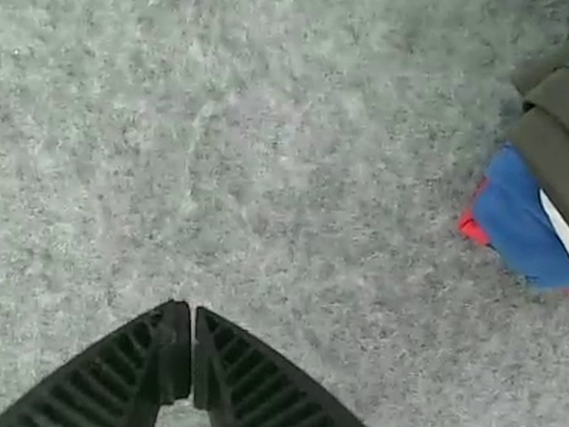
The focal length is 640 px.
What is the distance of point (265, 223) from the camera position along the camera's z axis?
227mm

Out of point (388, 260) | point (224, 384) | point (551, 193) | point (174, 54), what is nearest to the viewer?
point (224, 384)

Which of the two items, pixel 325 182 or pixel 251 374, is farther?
pixel 325 182

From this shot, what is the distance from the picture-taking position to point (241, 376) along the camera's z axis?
4.42 inches

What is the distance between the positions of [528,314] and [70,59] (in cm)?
18.8

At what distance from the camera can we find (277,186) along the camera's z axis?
22.2 centimetres

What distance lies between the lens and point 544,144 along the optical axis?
15.7 centimetres

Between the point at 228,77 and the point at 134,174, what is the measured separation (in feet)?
0.152

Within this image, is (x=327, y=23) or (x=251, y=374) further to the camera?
(x=327, y=23)

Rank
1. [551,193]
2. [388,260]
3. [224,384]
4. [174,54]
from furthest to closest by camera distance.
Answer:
[388,260], [174,54], [551,193], [224,384]

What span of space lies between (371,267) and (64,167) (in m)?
0.114

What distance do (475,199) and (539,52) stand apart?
0.050m

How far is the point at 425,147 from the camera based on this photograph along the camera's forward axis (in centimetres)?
22.1

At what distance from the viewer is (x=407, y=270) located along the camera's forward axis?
9.38 inches

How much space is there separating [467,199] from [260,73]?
0.084m

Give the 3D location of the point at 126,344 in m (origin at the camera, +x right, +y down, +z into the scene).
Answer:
(-0.030, 0.025, 0.120)

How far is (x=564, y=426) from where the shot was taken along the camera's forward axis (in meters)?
0.271

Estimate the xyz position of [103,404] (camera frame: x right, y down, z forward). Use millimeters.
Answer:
(-29, 30, 100)

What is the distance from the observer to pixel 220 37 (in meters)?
0.202

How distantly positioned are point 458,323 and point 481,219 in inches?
1.98

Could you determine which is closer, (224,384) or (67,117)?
(224,384)

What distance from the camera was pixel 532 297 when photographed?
0.246 metres

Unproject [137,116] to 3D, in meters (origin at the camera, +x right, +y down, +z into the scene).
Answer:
(-0.048, -0.032, 0.209)
